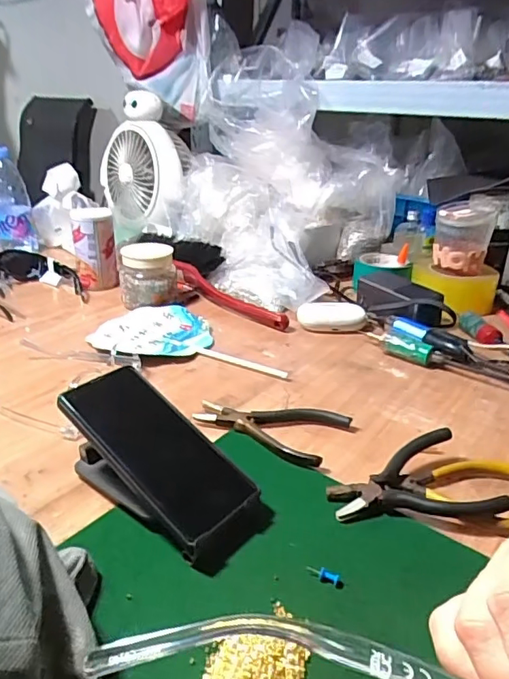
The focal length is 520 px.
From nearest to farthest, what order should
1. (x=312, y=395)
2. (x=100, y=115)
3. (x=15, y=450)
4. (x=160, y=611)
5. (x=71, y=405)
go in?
(x=160, y=611), (x=71, y=405), (x=15, y=450), (x=312, y=395), (x=100, y=115)

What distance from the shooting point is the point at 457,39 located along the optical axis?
0.842m

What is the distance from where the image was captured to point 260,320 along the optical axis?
722 mm

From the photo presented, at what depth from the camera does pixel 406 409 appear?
541 mm

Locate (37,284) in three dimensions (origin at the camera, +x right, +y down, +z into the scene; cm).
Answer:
(-35.6, -9.0, 85.5)

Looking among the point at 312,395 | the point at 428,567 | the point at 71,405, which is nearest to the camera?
the point at 428,567

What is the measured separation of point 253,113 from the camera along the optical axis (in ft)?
3.160

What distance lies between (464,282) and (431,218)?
0.549ft

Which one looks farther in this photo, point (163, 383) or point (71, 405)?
point (163, 383)

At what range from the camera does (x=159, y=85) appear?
102.4 centimetres

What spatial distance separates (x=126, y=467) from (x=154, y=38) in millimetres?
918

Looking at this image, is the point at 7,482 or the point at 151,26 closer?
the point at 7,482

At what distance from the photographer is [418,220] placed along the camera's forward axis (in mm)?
893

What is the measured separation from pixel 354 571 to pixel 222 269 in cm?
58.0

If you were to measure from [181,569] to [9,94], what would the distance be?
8.437ft

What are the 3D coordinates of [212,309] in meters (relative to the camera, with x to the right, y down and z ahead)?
(-0.062, -0.045, 0.776)

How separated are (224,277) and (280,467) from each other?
1.428ft

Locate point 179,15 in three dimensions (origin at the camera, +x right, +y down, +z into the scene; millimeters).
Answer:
(-144, -627, 1013)

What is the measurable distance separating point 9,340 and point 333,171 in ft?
2.127

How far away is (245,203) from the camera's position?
85.3 centimetres

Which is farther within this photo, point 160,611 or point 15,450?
point 15,450

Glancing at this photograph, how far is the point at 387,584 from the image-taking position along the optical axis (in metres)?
0.348

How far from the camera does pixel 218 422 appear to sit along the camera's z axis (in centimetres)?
50.3
